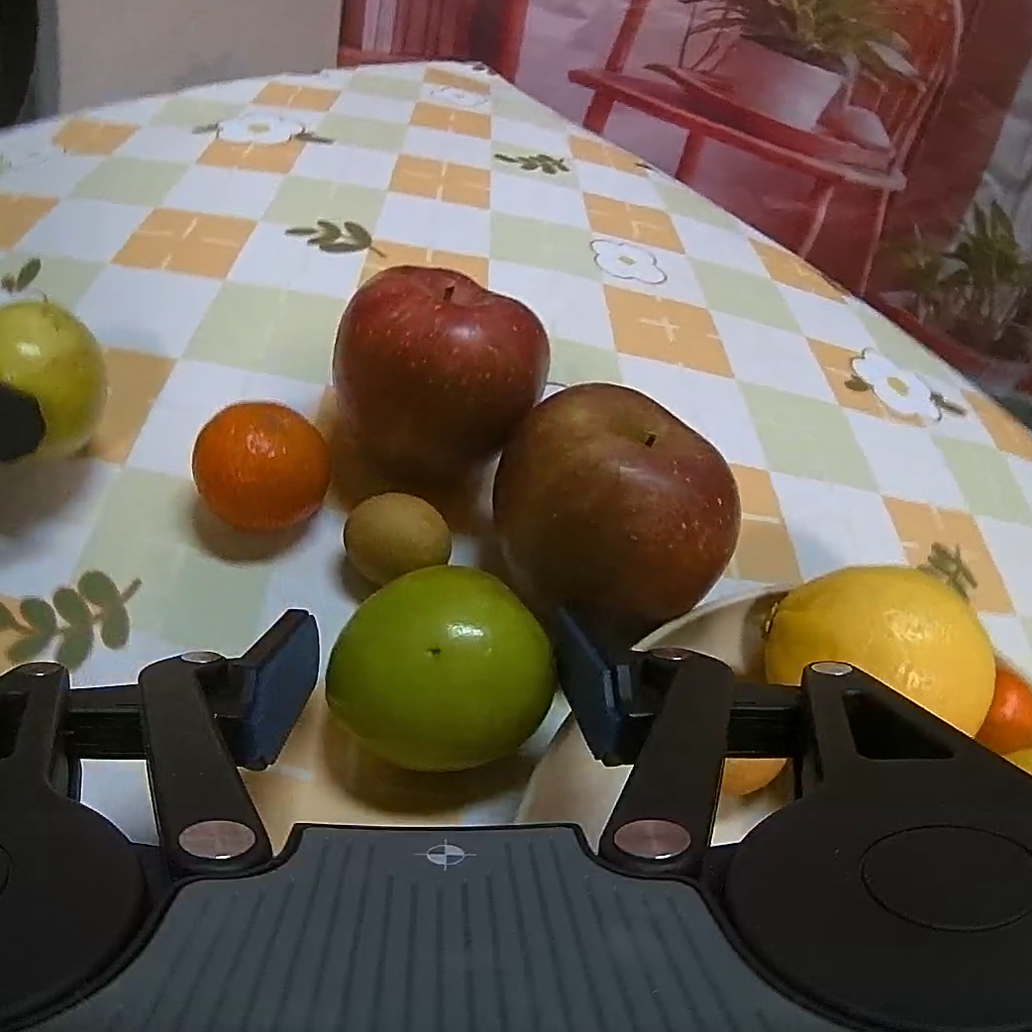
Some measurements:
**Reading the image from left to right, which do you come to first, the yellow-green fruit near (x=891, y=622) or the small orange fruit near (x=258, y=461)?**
The small orange fruit.

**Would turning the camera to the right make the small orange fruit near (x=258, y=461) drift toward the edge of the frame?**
Yes.

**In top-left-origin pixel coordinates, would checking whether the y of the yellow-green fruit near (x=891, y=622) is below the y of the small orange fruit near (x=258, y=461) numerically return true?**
No.

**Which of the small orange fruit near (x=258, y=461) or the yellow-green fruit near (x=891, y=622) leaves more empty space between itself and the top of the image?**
The yellow-green fruit.

